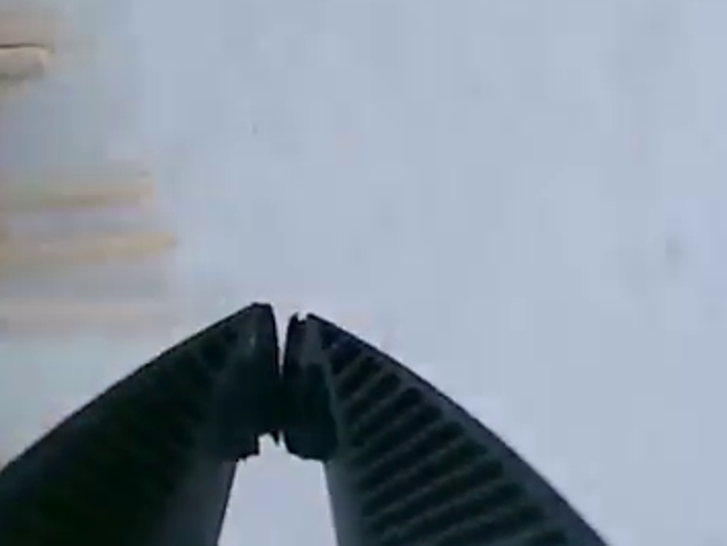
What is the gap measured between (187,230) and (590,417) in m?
0.11

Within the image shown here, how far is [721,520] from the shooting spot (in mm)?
243

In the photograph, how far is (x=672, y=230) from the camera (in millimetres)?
234

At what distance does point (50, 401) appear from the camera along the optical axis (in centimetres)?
20.1

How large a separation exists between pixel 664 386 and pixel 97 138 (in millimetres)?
148

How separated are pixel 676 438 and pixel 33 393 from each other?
0.15 meters

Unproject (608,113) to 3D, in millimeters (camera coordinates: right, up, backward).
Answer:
(59, 39, -228)

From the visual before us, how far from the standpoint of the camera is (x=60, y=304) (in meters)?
0.20

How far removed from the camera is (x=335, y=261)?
214 mm

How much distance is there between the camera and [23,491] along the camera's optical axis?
0.09m

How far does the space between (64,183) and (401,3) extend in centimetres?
8.7

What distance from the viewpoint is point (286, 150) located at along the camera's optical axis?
0.685 ft

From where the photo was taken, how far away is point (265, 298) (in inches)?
8.30

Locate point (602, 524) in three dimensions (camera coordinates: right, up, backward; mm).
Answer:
(57, -60, -237)

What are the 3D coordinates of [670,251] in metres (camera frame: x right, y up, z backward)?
(0.074, 0.006, -0.234)

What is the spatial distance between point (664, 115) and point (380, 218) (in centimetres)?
7.5

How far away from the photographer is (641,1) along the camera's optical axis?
8.93 inches
